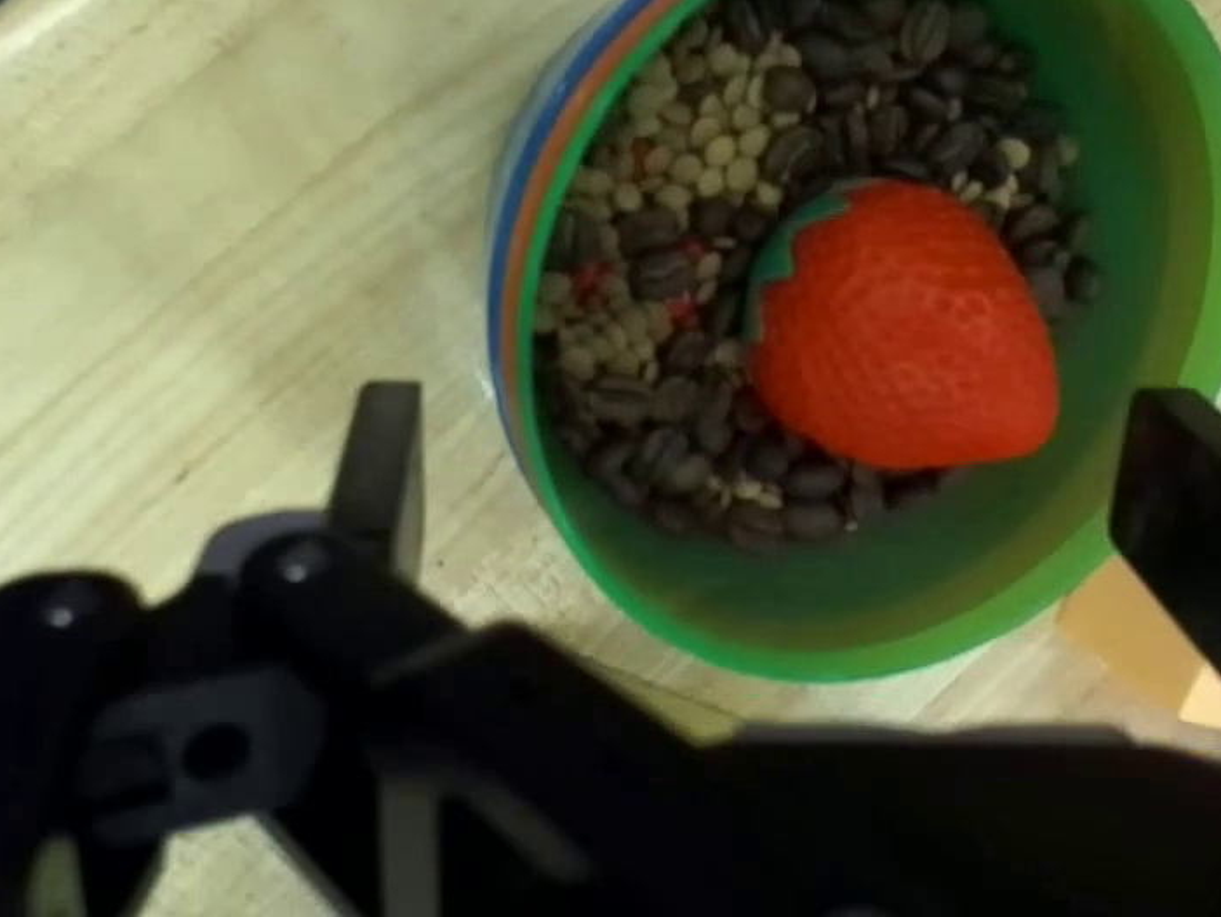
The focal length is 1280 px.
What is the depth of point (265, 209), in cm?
21.6
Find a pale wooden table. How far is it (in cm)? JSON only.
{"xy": [207, 101], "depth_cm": 20.9}
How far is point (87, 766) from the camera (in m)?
0.091
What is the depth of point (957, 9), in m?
0.225
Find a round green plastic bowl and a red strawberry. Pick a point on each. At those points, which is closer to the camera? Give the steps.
Round green plastic bowl: pixel (1140, 133), depth ≈ 21.5 cm
Red strawberry: pixel (901, 334), depth ≈ 18.6 cm
Depths: 18.6 < 21.5
Closer: red strawberry
